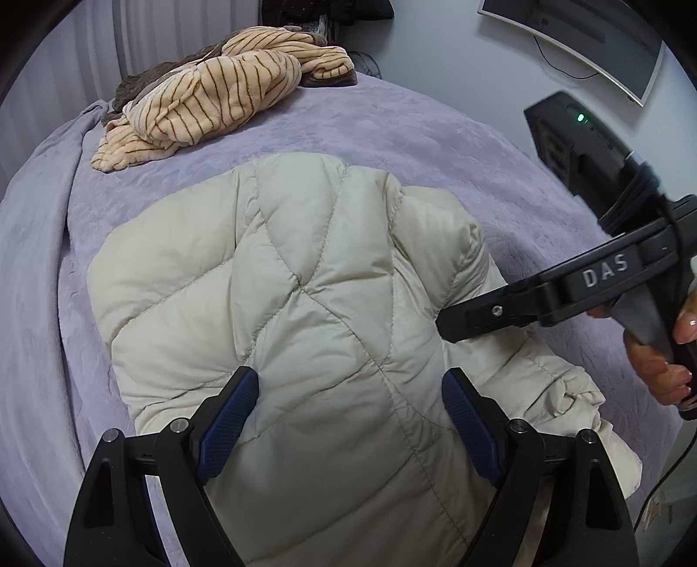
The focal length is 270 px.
Between point [323, 342] and the crumpled striped tan garment located at [209, 96], the distance is 0.39m.
From the viewpoint of this photo, the cream quilted puffer jacket located at [305, 314] is 0.12m away.
The distance from the camera to the lavender bed cover located at [436, 140] is 0.31m.
Relative to point [430, 354], point [499, 238] is further back by 0.12m.
The camera depth at the crumpled striped tan garment located at [209, 96] is 0.26m.
